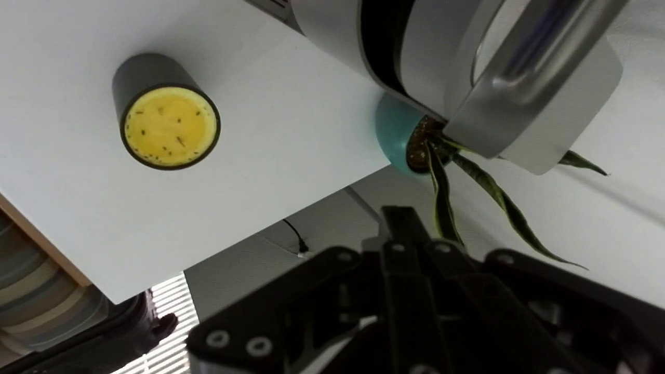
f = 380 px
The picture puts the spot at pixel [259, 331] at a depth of 8.8 centimeters.
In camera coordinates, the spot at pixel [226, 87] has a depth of 48.7 centimeters.
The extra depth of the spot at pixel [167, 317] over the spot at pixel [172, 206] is 49.9 centimeters.
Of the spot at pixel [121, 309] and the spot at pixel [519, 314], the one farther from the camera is the spot at pixel [121, 309].
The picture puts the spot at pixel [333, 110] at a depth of 59.4 centimeters.
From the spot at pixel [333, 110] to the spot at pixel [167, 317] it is 79.5 centimeters.
